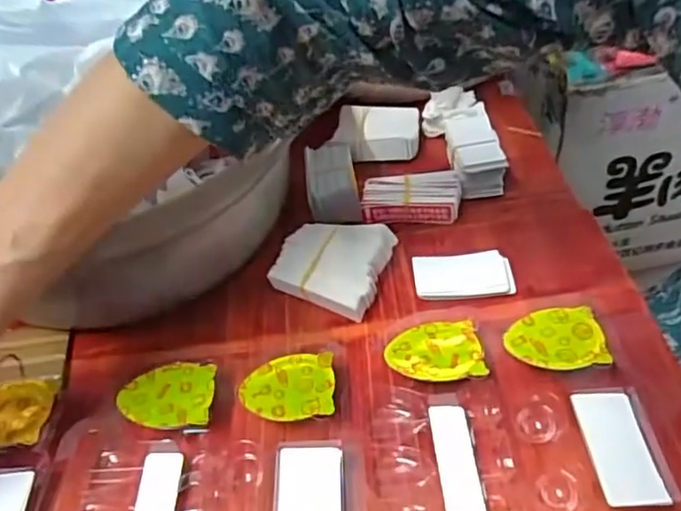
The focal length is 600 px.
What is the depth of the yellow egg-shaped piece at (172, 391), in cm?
32.7
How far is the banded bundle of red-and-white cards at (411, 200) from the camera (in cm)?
42.1
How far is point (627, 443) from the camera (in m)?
0.283
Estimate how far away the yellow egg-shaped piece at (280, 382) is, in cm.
32.2
